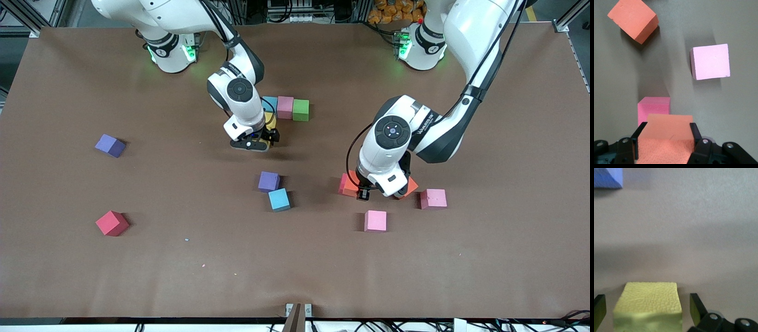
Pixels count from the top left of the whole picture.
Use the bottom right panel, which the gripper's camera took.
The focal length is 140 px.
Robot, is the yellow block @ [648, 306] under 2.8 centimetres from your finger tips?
No
